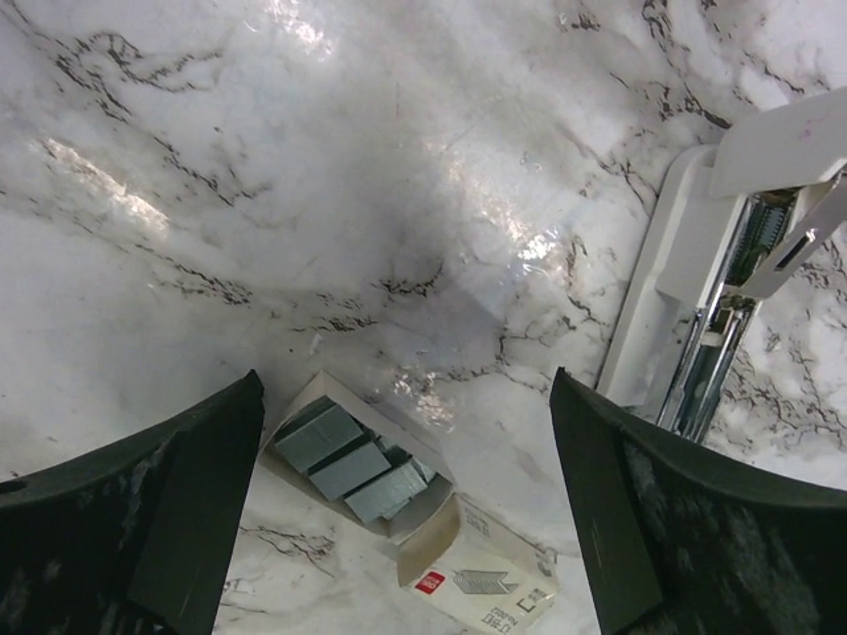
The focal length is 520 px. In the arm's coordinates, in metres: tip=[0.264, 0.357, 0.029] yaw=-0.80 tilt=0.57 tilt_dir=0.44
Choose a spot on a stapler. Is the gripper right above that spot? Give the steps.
Stapler: at (748, 204)
Going straight down, the gripper lands at: (398, 371)
Error right in the image ≈ 0.087 m
Error up in the image ≈ 0.051 m
Image right, in the arm's axes = (cos(yaw), sin(yaw)) = (cos(-0.80), sin(-0.80)) = (0.697, -0.717)
Image up, in the arm's axes = (-sin(yaw), cos(yaw)) = (0.717, 0.697)
Move = error right × image right + error up × image up = 0.087 × (0.697, -0.717) + 0.051 × (0.717, 0.697) = (0.097, -0.027) m
New position = tip + move = (0.264, 0.357) + (0.097, -0.027) = (0.361, 0.330) m
Distance to move = √(0.097² + (-0.027)²) = 0.101 m
Lined up (within 0.02 m)? 0.101 ≥ 0.02, so no
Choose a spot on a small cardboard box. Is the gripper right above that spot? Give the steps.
Small cardboard box: at (463, 562)
Going straight down, the gripper lands at: (398, 371)
Error right in the image ≈ 0.019 m
Error up in the image ≈ -0.068 m
Image right, in the arm's axes = (cos(yaw), sin(yaw)) = (cos(-0.80), sin(-0.80)) = (0.697, -0.717)
Image up, in the arm's axes = (-sin(yaw), cos(yaw)) = (0.717, 0.697)
Move = error right × image right + error up × image up = 0.019 × (0.697, -0.717) + (-0.068) × (0.717, 0.697) = (-0.036, -0.061) m
New position = tip + move = (0.264, 0.357) + (-0.036, -0.061) = (0.228, 0.296) m
Distance to move = √((-0.036)² + (-0.061)²) = 0.071 m
Lined up (within 0.02 m)? 0.071 ≥ 0.02, so no
